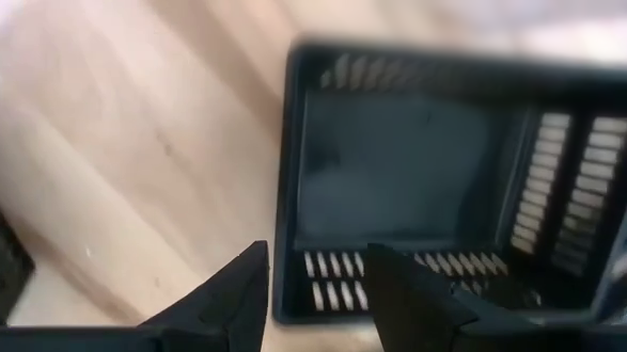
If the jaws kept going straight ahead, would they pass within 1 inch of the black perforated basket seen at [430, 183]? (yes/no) no
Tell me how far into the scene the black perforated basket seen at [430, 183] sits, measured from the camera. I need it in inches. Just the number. 8.1
